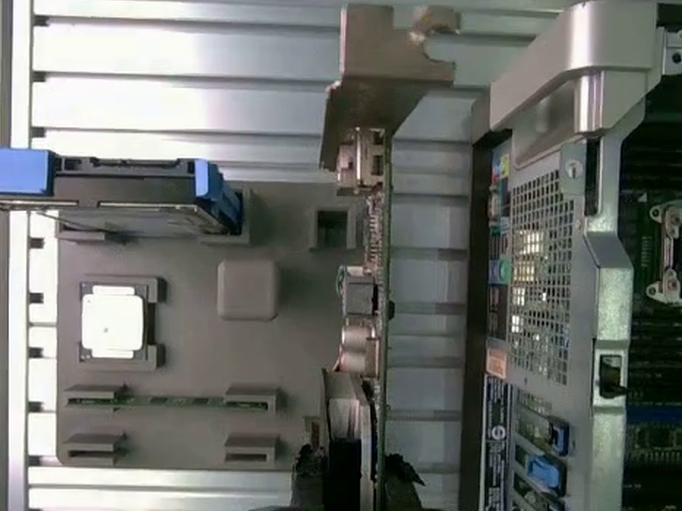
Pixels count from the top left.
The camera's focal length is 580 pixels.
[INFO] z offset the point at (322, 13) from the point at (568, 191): 151 millimeters.
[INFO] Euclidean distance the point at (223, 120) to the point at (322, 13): 106 millimeters.
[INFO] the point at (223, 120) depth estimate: 425 millimeters.
